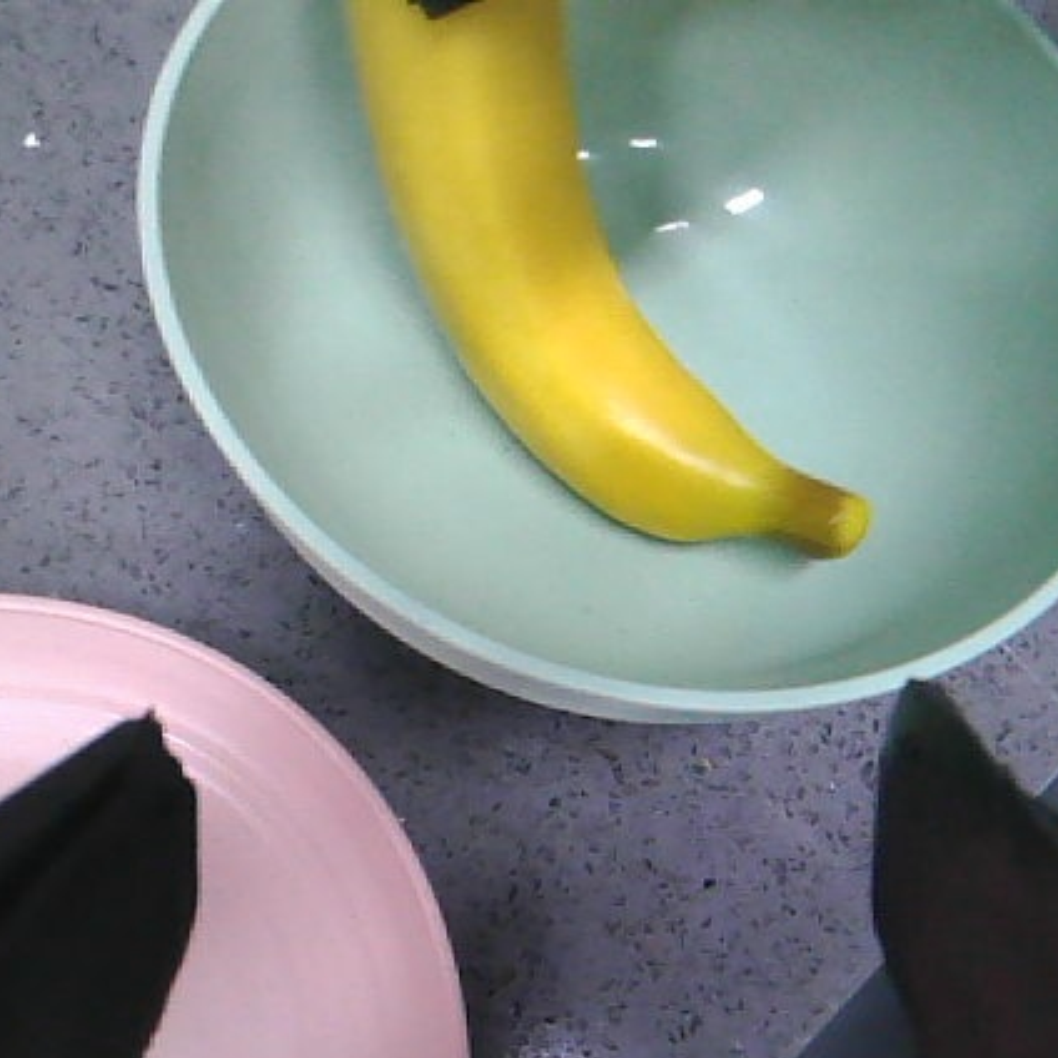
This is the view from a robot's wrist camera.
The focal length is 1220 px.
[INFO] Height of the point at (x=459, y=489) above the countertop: 19 mm
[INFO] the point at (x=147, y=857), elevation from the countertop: 164 mm
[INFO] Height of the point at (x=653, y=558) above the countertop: 22 mm
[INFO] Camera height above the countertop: 274 mm
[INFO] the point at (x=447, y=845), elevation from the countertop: 0 mm
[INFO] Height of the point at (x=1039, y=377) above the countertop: 68 mm
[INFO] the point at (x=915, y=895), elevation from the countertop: 164 mm
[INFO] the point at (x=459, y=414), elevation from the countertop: 19 mm
